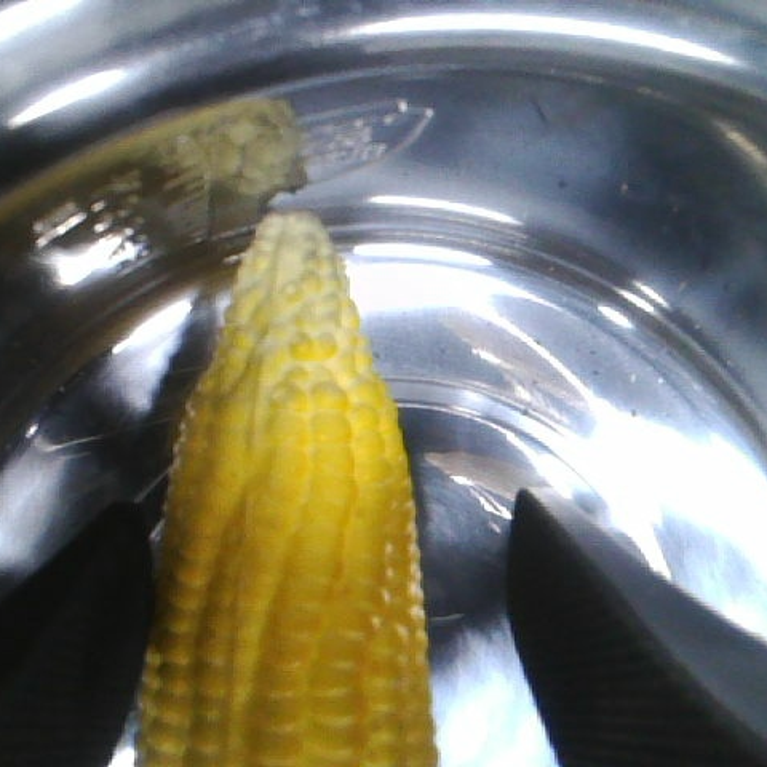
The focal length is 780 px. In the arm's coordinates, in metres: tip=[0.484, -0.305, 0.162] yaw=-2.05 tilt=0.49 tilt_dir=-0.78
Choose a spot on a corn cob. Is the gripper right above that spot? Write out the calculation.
Corn cob: at (288, 654)
Going straight down, the gripper lands at: (330, 547)
Gap right in the picture ≈ -0.009 m
Gap up in the picture ≈ -0.009 m
Picture right, in the arm's axes = (cos(yaw), sin(yaw)) = (cos(-2.05), sin(-2.05)) = (-0.461, -0.887)
Picture up, in the arm's axes = (-sin(yaw), cos(yaw)) = (0.887, -0.461)
Move = gap right · picture right + gap up · picture up = -0.009 · (-0.461, -0.887) + (-0.009) · (0.887, -0.461) = (-0.004, 0.012) m
New position = tip + move = (0.484, -0.305) + (-0.004, 0.012) = (0.480, -0.293) m
Length of the move = √((-0.004)² + 0.012²) = 0.013 m
Lined up (within 0.02 m)? 0.013 < 0.02, so yes
